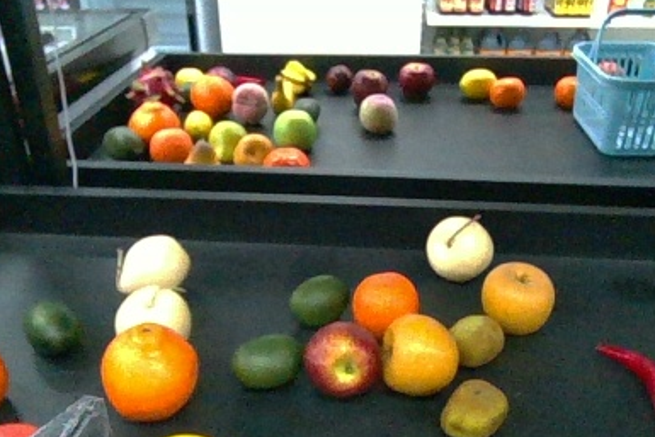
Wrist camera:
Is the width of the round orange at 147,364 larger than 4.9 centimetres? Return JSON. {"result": true}
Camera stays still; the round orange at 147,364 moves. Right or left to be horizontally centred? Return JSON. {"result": "right"}
